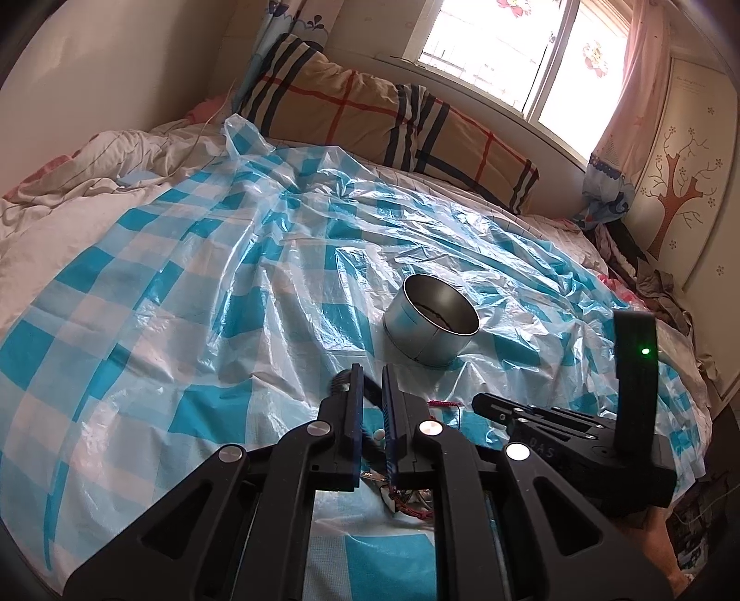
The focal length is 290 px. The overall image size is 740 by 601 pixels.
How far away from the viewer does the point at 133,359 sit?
0.527 feet

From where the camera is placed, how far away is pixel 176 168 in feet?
1.586

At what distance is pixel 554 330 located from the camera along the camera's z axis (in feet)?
1.218

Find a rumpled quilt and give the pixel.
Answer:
(69, 185)

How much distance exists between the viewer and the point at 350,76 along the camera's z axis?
0.764m

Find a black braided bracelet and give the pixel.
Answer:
(339, 380)

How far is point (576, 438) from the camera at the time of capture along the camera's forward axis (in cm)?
11.8

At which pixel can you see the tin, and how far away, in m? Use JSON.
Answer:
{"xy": [426, 338], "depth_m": 0.272}

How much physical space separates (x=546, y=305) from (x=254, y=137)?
2.618 ft

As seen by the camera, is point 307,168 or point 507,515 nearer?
point 507,515

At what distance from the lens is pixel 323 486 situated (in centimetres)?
6.5

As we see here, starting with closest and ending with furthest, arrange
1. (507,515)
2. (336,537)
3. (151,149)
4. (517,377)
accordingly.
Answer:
(507,515)
(336,537)
(517,377)
(151,149)

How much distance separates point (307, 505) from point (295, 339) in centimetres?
19.4

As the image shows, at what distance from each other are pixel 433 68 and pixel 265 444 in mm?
1402

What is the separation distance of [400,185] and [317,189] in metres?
0.303

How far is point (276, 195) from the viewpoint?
1.561 feet

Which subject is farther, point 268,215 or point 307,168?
point 307,168

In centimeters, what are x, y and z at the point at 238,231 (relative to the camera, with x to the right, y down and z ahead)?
(-16.3, -8.8, 32.9)

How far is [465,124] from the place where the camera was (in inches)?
35.13

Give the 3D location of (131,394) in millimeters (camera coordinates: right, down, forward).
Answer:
(-167, 66, 142)
